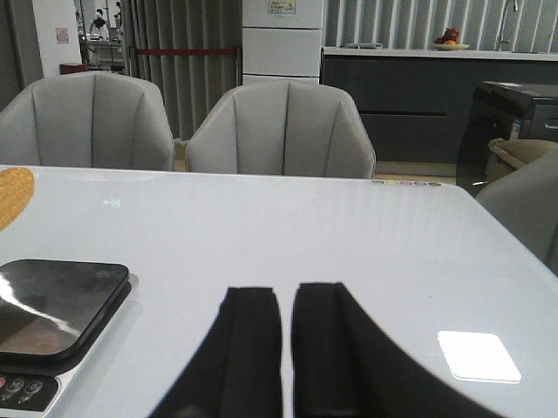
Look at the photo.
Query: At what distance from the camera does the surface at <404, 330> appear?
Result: 0.435 metres.
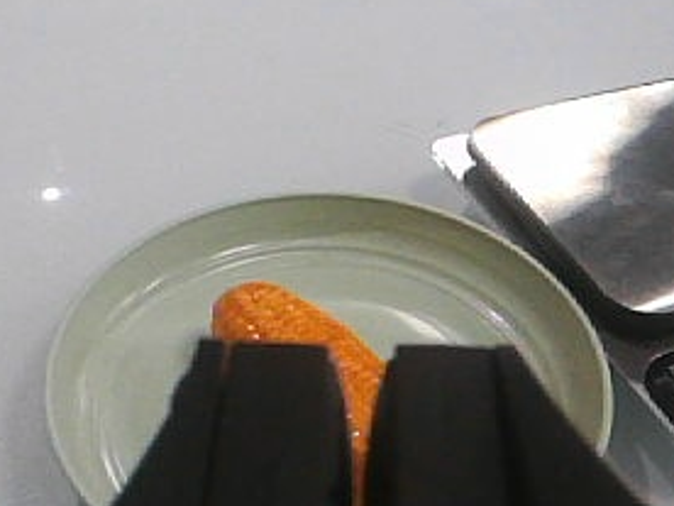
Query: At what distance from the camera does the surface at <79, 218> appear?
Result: 0.535 metres.
